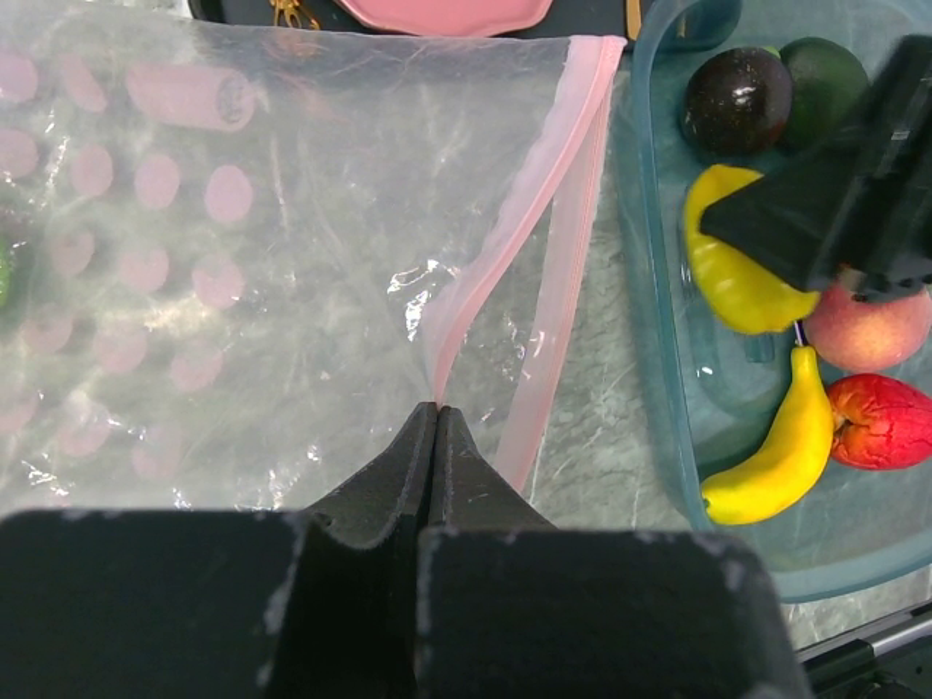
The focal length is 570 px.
Along the viewing direction, how far away is the dark fruit seen at x=739, y=95?
A) 33.2 cm
B) 50.8 cm
A
Do you know how wide the dark fruit seen at x=739, y=95 is?
A) 6.1 cm
B) 26.7 cm
C) 55.8 cm
D) 12.8 cm
A
